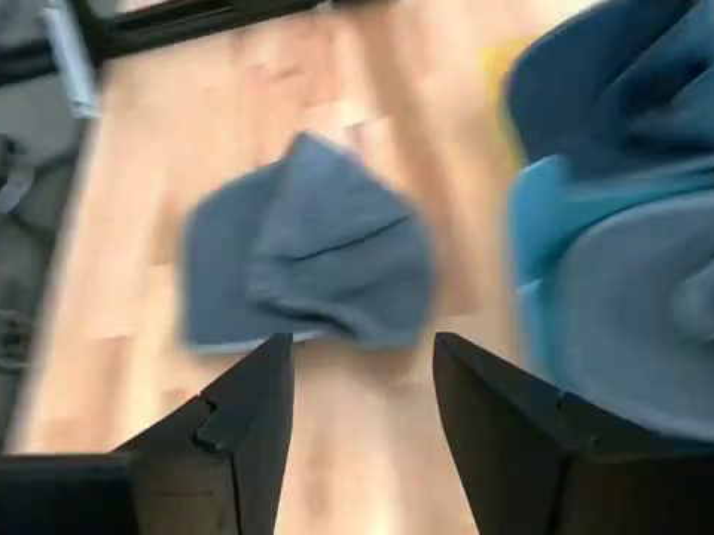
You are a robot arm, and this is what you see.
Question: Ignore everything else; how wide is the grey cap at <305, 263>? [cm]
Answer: 22.1

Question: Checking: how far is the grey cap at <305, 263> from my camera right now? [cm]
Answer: 42.2

